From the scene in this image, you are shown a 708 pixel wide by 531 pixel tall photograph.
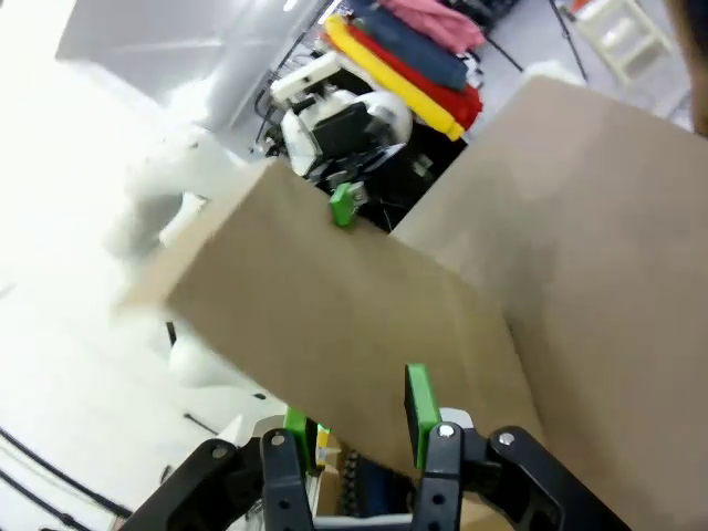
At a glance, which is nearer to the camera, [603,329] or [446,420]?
[446,420]

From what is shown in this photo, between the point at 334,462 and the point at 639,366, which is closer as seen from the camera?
the point at 639,366

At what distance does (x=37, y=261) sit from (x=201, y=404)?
1427mm

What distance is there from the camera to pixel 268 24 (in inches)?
165.69

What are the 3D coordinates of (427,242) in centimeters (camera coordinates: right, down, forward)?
(12.3, -5.3, 66.8)

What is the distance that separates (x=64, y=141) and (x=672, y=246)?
79.84 inches

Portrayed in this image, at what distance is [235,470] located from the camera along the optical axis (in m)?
0.095

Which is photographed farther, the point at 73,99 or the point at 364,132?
the point at 73,99

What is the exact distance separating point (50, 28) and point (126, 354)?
6.628ft

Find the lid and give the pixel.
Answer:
(332, 310)

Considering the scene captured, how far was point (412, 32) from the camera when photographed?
4.908ft

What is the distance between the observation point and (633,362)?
0.748 ft

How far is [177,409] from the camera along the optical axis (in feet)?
7.972

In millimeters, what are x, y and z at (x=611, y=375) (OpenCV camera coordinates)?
(184, 72, 240)

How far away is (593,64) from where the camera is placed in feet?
6.906

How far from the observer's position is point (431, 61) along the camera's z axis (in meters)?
1.482

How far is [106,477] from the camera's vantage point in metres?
1.729

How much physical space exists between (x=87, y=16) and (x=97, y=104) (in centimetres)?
62.1
